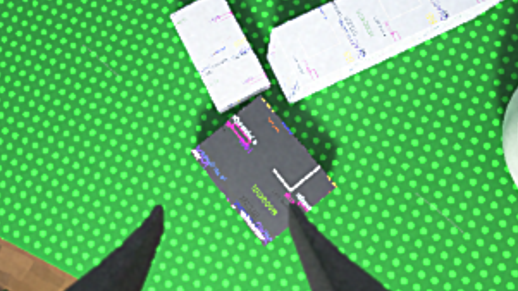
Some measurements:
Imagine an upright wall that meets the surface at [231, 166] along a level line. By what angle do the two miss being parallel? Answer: 90 degrees
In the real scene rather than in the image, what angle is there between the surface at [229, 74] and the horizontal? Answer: 0 degrees
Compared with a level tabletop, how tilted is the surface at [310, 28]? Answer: 0 degrees
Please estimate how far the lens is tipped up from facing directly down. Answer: 2 degrees
